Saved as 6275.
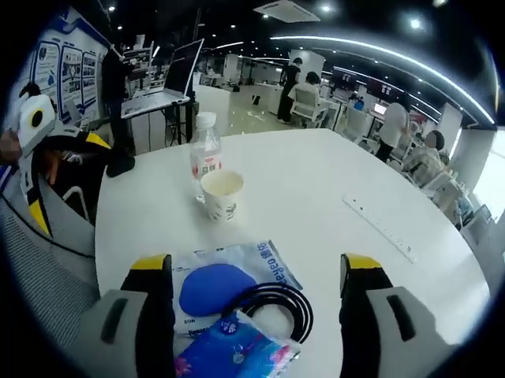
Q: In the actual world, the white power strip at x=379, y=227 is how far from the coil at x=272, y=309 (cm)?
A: Somewhere around 34.4 cm.
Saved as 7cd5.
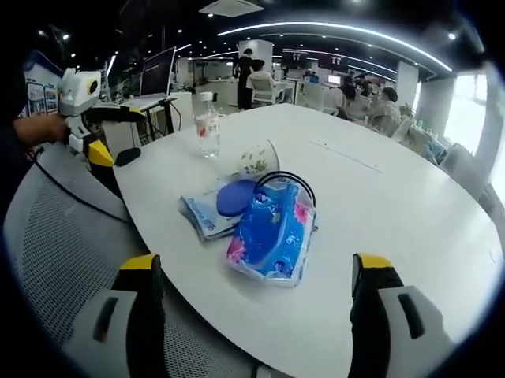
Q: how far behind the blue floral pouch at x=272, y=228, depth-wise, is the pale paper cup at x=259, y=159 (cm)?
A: The gap is 10.3 cm.
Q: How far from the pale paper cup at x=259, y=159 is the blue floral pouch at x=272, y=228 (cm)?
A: That's roughly 15.0 cm.
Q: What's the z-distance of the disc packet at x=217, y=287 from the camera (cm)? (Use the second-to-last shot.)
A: 19.3 cm from the camera.
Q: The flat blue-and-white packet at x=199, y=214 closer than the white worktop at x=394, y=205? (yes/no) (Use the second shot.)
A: Yes
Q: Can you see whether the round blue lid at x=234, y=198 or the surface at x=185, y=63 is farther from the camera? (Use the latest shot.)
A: It's the surface at x=185, y=63.
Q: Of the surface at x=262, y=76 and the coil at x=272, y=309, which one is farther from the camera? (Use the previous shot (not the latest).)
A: Probably the surface at x=262, y=76.
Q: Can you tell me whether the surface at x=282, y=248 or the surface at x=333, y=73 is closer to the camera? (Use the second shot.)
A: The surface at x=282, y=248.
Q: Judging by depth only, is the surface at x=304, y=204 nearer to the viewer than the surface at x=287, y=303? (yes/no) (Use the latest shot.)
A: No
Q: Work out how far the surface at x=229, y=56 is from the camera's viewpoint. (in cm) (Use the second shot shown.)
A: Maybe 405.6 cm.
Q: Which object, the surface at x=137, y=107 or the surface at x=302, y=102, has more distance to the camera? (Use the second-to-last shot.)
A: The surface at x=302, y=102 is more distant.
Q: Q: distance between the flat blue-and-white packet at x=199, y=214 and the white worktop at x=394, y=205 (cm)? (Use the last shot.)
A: 46.0 cm or so.
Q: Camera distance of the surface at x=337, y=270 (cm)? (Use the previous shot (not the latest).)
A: That's 24.6 cm.
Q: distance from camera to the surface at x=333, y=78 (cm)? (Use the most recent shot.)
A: Somewhere near 242.2 cm.
